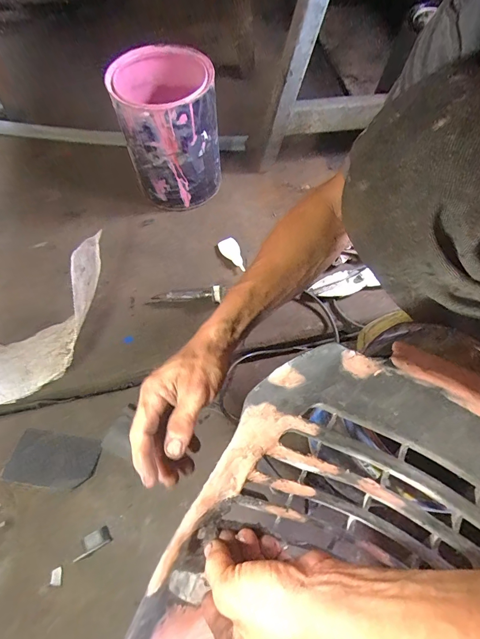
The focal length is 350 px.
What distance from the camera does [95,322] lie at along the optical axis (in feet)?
1.899

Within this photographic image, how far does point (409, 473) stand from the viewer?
272mm

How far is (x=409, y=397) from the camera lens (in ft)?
0.816

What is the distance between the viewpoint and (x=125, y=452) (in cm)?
48.4

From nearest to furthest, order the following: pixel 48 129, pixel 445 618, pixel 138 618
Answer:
1. pixel 445 618
2. pixel 138 618
3. pixel 48 129

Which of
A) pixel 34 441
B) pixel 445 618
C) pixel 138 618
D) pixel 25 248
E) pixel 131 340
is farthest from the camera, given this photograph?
pixel 25 248

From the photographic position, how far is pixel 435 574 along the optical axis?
214 mm

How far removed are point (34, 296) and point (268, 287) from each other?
1.460ft

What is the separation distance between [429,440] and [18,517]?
19.70 inches

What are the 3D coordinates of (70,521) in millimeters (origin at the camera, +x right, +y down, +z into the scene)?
(-220, 262, 457)

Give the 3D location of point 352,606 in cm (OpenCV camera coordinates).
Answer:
(6.6, 16.9, 20.8)

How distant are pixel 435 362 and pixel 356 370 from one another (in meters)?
0.054

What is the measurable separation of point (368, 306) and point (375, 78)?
0.657 metres

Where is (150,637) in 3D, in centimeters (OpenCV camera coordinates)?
(-7.4, 26.2, 29.0)

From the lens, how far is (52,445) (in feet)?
1.592

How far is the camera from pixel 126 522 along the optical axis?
0.460m

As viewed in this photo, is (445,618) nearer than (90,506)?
Yes

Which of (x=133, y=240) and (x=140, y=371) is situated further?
(x=133, y=240)

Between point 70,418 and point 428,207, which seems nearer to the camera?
point 428,207

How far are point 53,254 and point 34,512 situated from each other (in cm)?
41.1

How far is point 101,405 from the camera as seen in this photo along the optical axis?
523 millimetres

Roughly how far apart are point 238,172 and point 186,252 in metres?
0.214

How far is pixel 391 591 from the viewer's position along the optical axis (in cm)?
21.1
